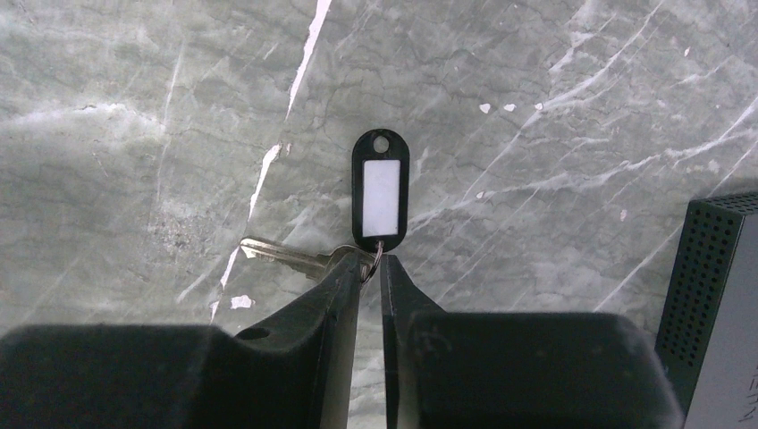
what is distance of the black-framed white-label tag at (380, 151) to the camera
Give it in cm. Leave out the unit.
14.4
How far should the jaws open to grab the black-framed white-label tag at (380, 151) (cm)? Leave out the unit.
2.1
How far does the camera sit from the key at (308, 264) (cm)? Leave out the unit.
15.2
